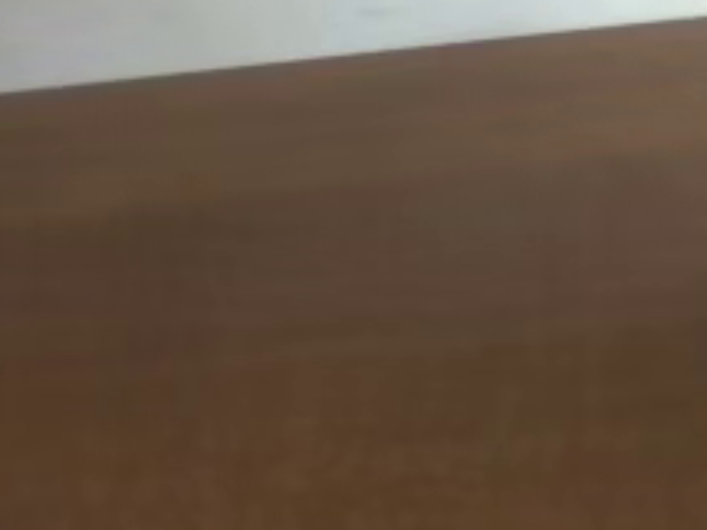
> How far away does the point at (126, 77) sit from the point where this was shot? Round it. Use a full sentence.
The point at (126, 77) is at a depth of 0.65 m.
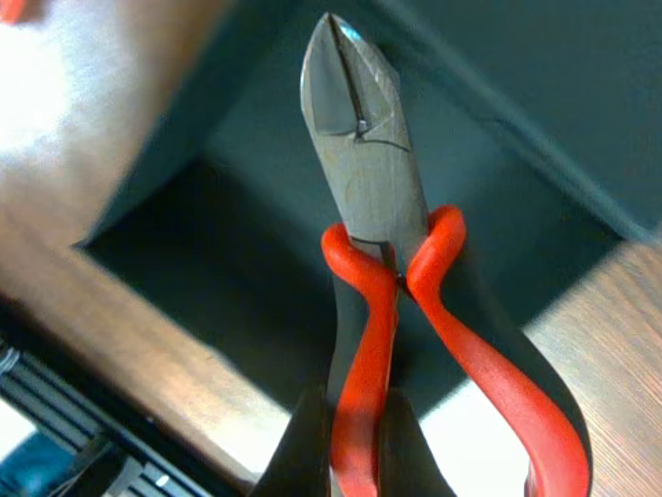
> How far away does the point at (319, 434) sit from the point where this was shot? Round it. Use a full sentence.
The point at (319, 434) is at a depth of 0.07 m.
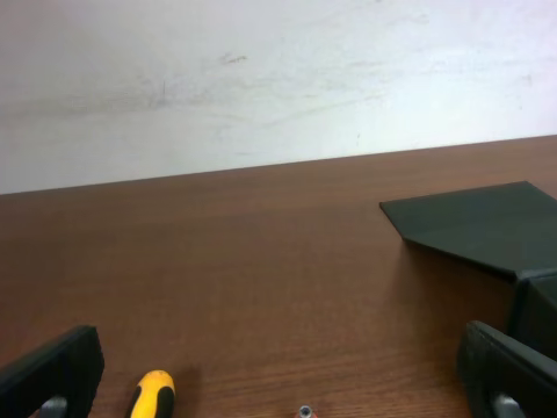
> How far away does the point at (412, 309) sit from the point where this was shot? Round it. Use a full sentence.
The point at (412, 309) is at a depth of 0.33 m.
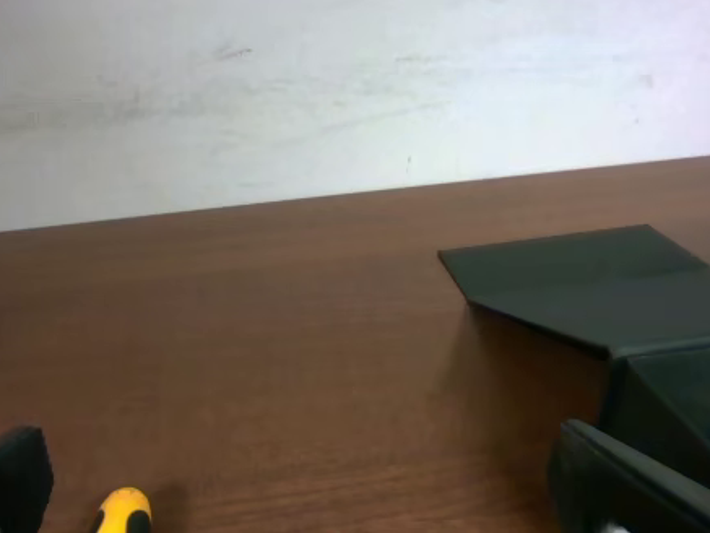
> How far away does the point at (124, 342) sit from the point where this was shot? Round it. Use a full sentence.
The point at (124, 342) is at a depth of 0.40 m.
